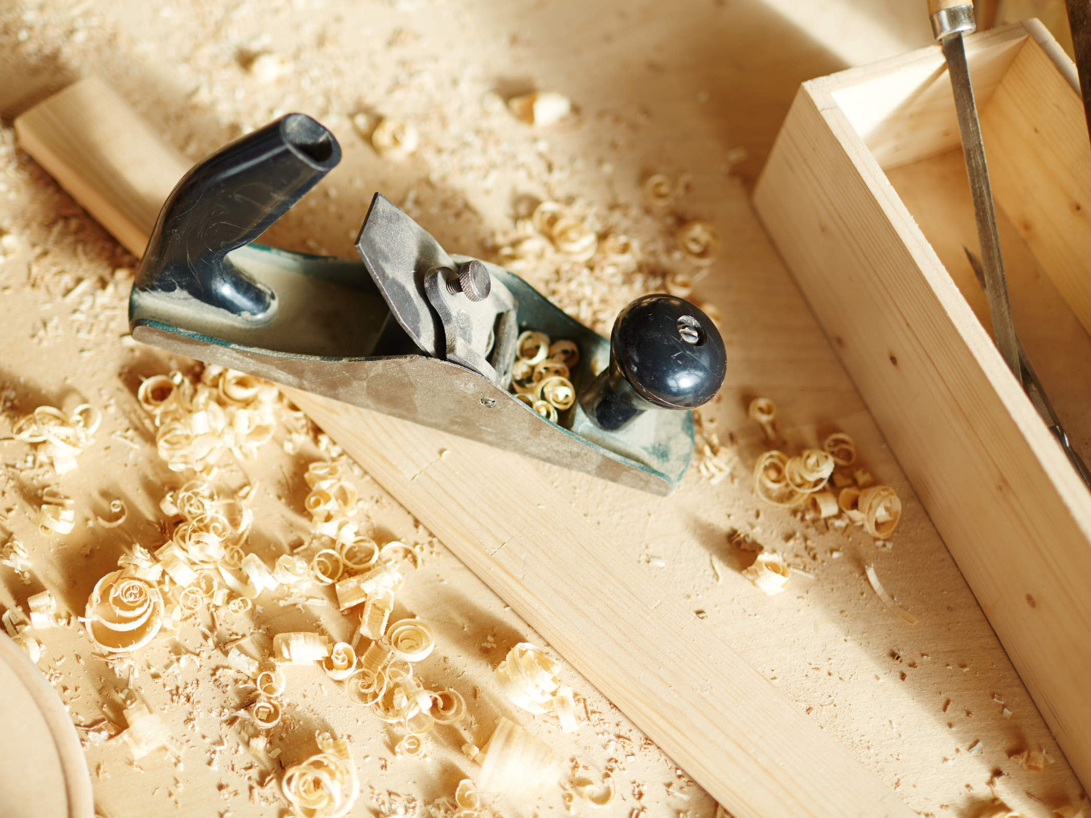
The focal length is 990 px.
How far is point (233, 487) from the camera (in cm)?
43.3
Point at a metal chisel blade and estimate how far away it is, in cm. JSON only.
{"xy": [982, 202], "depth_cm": 40.9}
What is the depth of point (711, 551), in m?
0.428
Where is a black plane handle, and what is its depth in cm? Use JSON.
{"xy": [235, 213], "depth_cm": 35.8}
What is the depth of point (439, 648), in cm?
40.7
